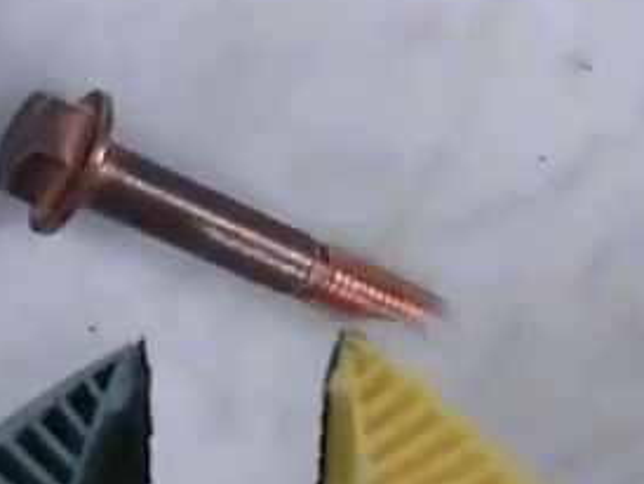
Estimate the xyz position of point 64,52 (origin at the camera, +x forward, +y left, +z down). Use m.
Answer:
(0.148, 0.037, -0.027)

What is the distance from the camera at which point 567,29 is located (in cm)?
18.2

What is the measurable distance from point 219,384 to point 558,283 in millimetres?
62

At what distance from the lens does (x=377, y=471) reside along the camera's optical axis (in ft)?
0.347

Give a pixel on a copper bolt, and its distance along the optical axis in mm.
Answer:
[193,214], 151 mm

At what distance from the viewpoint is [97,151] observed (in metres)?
0.140

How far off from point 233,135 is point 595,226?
2.65 inches

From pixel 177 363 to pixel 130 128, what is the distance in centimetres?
3.6

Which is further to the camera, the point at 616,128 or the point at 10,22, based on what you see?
the point at 616,128

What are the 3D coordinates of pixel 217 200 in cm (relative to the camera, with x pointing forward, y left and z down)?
(15.4, 1.5, -0.6)

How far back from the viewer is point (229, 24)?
0.158 meters

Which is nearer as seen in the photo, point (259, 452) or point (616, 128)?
point (259, 452)

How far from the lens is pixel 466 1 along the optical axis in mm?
174

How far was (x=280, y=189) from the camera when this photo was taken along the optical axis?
163 millimetres

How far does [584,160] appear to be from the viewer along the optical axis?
0.185m

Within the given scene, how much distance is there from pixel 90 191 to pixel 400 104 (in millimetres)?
55

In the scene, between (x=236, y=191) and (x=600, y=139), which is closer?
(x=236, y=191)

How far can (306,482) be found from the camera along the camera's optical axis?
169 millimetres
